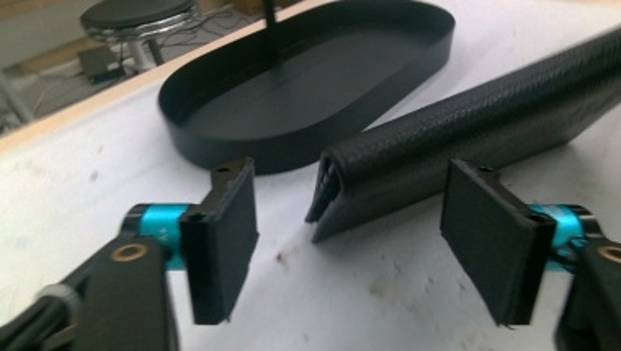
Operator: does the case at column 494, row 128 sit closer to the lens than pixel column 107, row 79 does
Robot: Yes
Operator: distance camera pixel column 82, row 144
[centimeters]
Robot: 28.3
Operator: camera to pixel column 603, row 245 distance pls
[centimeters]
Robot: 6.9
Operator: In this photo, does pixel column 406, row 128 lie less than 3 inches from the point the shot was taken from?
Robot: No
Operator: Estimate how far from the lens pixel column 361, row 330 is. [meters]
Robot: 0.152
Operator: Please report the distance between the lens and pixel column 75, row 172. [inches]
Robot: 10.1
